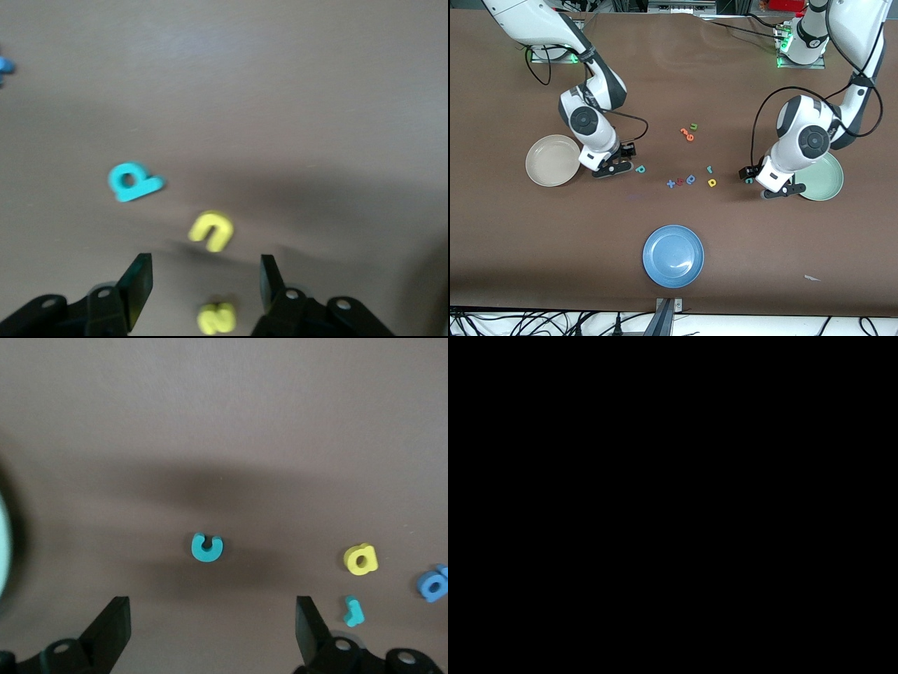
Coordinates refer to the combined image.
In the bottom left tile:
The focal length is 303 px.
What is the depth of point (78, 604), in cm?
24.4
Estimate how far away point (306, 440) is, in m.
0.233
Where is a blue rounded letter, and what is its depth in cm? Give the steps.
Location: (437, 582)
Endpoints: (429, 571), (445, 594)
Size in pixels = sqrt((445 - 429)^2 + (594 - 571)^2) = 28 px
True size: about 2.6 cm
Depth = focal length * true size / size in pixels = 303 * 2.6 / 28 = 28.1 cm
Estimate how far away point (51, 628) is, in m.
0.246
